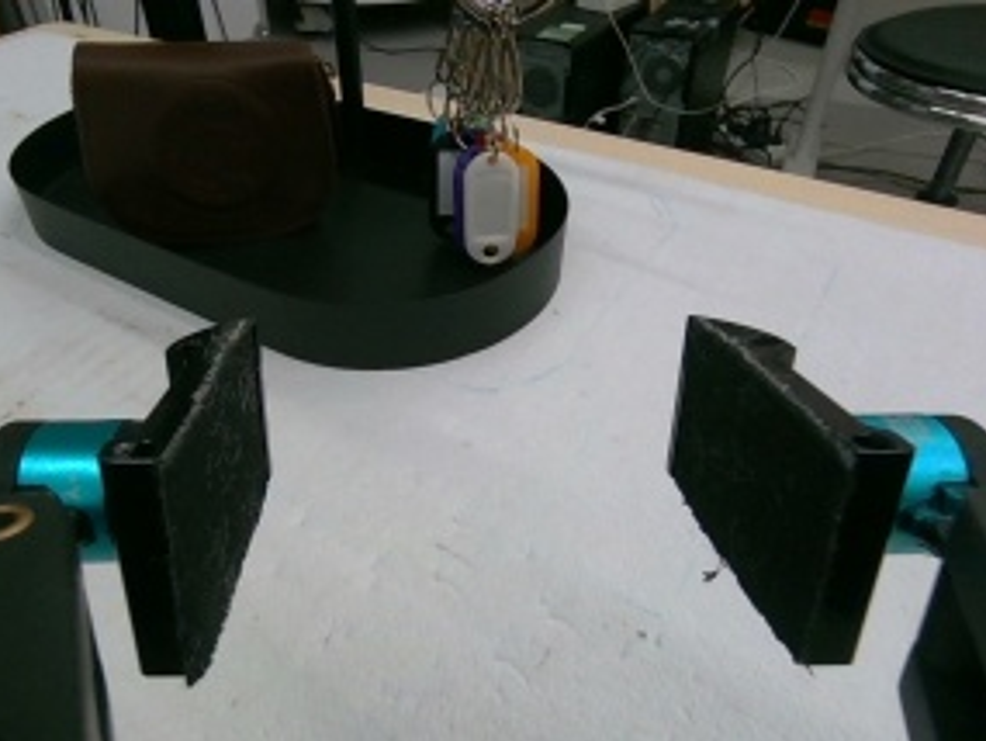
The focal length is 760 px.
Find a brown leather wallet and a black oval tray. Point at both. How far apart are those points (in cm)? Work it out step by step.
Brown leather wallet: at (205, 115), depth ≈ 31.4 cm
Black oval tray: at (378, 313), depth ≈ 26.6 cm
Offset across the image ≈ 11.6 cm
Depth offset = 31.4 - 26.6 = 4.8 cm
Total distance = √(offset across the image² + depth offset²) = √(11.6² + 4.8²) = 12.6 cm
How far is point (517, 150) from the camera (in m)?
0.303
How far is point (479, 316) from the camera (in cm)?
27.8
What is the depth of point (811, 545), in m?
0.078
